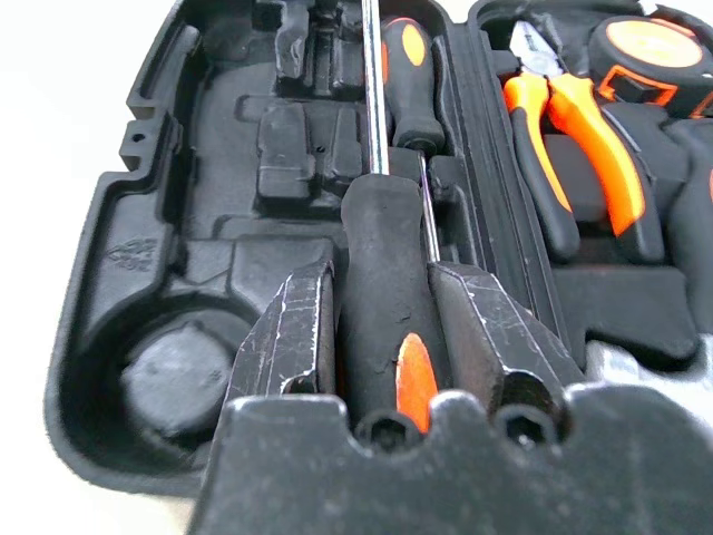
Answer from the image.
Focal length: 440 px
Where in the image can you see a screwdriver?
(383, 291)
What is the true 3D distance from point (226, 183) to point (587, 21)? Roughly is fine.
213mm
